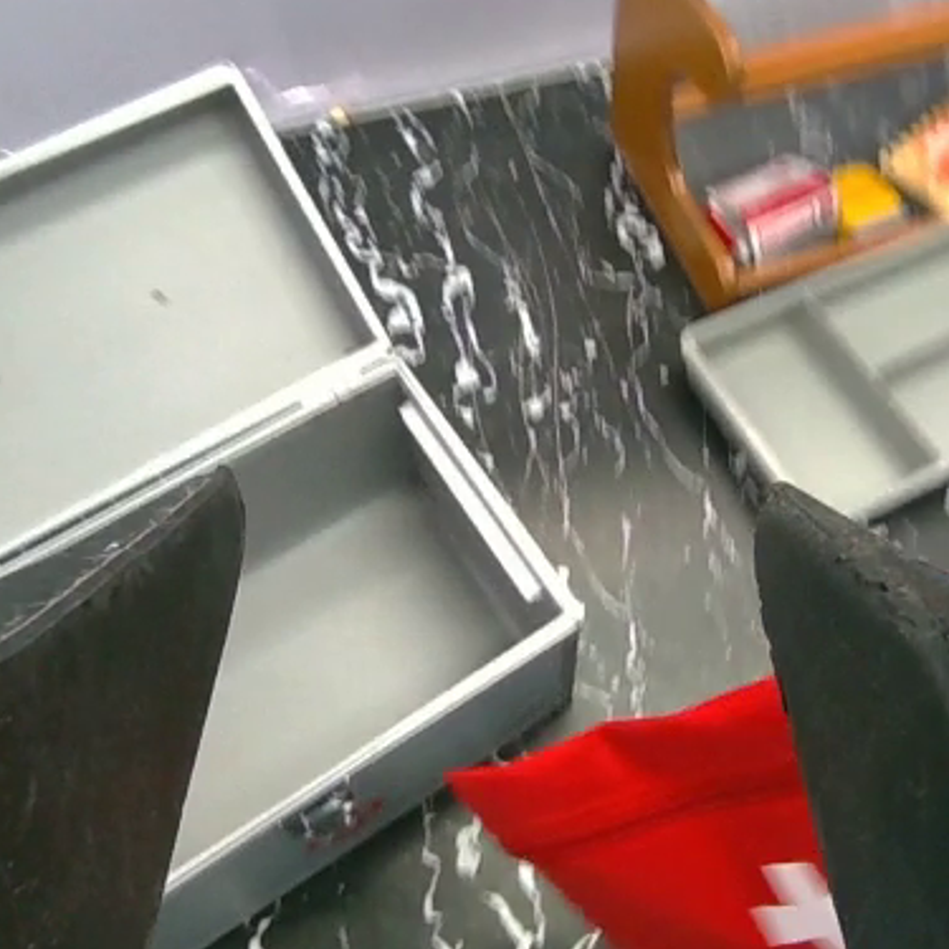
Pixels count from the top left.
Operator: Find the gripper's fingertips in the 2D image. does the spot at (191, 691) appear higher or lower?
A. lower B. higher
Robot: A.
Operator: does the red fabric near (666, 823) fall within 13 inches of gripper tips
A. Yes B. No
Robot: A.
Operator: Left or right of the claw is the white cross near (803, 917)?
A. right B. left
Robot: A.
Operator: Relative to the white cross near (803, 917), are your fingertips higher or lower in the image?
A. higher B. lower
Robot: A.
